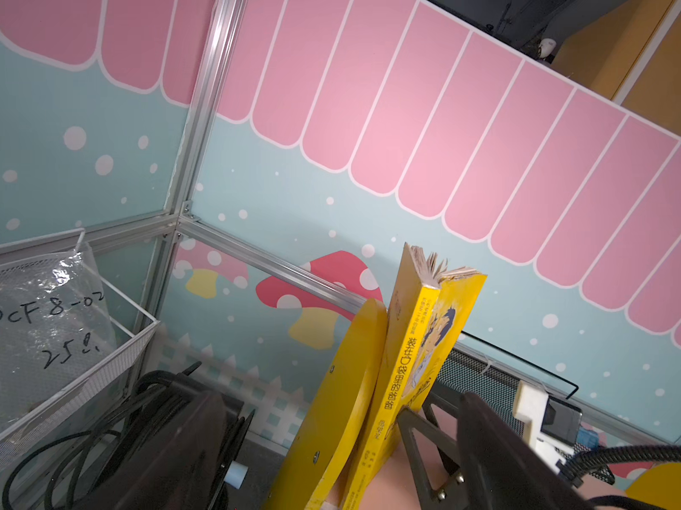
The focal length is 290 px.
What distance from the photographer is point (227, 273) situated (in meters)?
0.636

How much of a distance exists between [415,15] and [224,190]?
463mm

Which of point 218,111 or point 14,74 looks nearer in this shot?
point 14,74

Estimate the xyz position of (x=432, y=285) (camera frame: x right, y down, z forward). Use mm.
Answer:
(63, 19, 196)

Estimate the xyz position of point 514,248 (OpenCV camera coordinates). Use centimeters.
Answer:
(35.6, -1.3, 58.9)

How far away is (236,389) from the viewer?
0.720m

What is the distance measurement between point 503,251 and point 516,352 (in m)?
0.227

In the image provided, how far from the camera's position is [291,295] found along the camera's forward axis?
64.2 centimetres

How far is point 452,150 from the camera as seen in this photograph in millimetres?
542

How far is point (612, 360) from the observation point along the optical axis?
0.638m

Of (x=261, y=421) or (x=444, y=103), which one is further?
(x=261, y=421)

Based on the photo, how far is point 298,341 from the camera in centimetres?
67.2

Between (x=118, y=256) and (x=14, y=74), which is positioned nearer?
(x=14, y=74)

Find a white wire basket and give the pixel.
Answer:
[34,353]

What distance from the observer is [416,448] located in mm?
261

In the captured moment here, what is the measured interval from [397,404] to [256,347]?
522mm

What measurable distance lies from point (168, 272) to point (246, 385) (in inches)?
12.52

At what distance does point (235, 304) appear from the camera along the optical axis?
657mm
